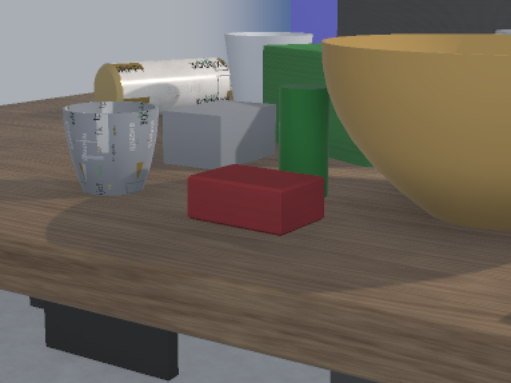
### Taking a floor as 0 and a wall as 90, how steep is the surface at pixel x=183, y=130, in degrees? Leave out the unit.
90

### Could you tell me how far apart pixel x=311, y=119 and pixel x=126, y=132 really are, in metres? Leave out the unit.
0.11

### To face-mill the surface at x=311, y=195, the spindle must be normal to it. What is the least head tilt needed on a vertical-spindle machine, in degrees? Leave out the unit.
90

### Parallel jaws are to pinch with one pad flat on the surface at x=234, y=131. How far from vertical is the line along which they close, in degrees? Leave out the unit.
90

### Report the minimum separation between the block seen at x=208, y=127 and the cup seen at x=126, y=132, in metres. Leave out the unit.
0.05

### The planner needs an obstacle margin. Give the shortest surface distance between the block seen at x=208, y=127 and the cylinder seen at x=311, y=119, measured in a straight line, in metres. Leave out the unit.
0.07

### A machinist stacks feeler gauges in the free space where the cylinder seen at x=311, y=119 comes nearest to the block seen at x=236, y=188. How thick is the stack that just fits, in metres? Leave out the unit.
0.03

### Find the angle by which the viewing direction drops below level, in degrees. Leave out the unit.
13

